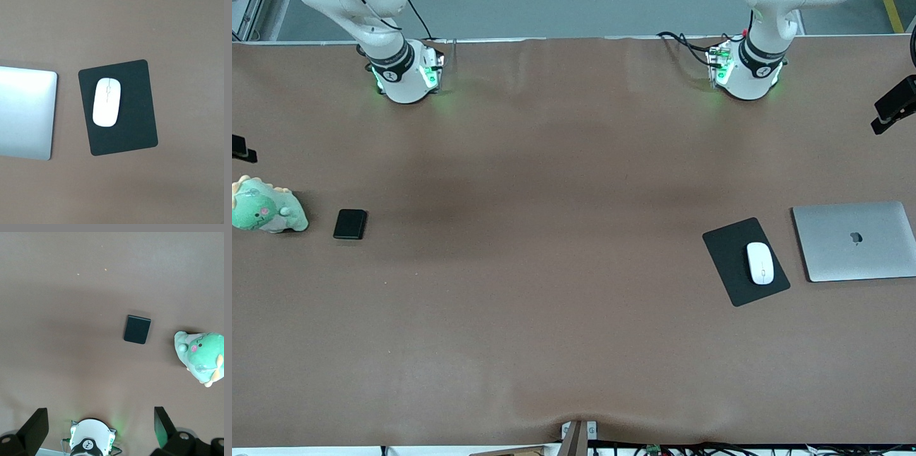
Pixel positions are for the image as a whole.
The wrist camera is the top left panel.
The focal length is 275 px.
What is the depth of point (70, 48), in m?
0.64
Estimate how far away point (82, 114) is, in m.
0.66
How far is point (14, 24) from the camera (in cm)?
63.4
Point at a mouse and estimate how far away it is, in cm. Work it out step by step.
Position in the image: (106, 102)
Opposite edges: (103, 126), (109, 78)
Size in pixels = √((109 − 103)² + (126 − 78)²) = 48 px
Real size ≈ 11.3 cm
Distance from the camera = focal length × real size ÷ size in pixels = 275 × 11.3 ÷ 48 = 64.7 cm
